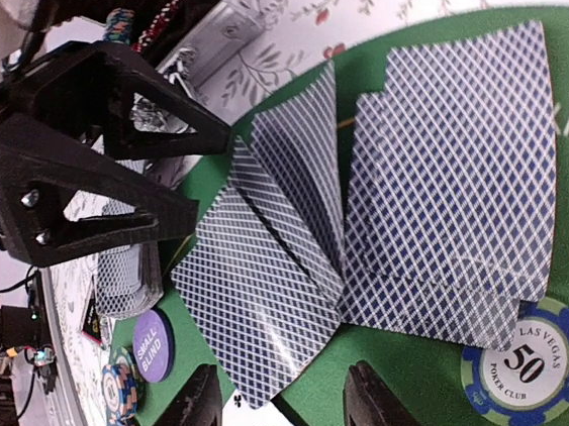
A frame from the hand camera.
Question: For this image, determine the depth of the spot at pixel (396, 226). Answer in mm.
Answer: 108 mm

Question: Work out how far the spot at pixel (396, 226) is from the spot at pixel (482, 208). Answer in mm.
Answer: 29 mm

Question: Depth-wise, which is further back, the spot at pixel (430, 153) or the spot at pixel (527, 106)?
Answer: the spot at pixel (430, 153)

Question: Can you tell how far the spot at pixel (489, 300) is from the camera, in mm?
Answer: 84 mm

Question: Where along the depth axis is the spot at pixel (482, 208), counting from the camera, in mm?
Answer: 89 mm

